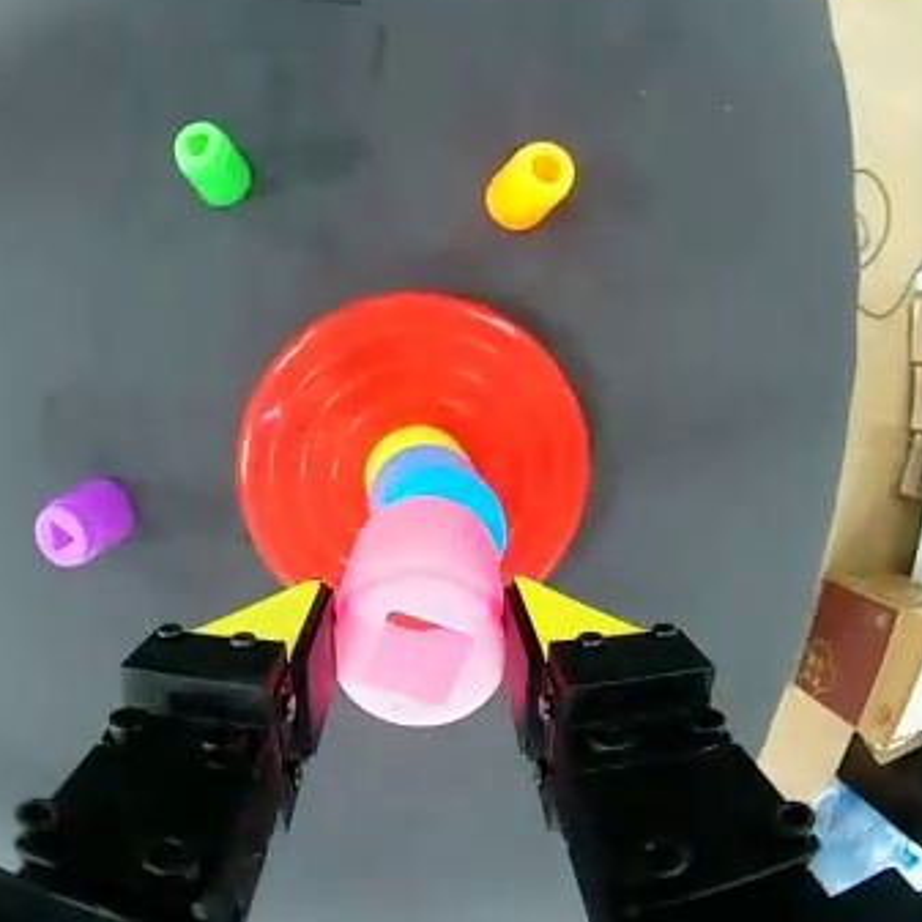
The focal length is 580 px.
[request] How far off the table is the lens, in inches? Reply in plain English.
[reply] The camera is at 11.2 inches.
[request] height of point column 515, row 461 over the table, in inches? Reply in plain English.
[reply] It's 0.7 inches up.
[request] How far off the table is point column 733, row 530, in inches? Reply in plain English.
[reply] It's 0.0 inches up.
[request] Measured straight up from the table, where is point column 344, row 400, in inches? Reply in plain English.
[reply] Its height is 0.8 inches.
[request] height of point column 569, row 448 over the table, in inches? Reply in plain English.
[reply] Its height is 0.7 inches.
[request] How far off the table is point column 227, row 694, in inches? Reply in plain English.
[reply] It's 8.1 inches up.
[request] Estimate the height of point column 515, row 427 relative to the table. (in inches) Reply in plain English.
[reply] It's 0.8 inches up.
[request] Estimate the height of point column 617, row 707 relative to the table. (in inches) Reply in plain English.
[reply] It's 8.3 inches up.
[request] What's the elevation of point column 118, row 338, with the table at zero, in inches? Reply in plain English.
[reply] It's 0.0 inches up.
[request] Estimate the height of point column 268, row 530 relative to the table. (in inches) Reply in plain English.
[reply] Its height is 0.8 inches.
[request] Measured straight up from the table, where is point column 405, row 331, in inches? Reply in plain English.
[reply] It's 0.8 inches up.
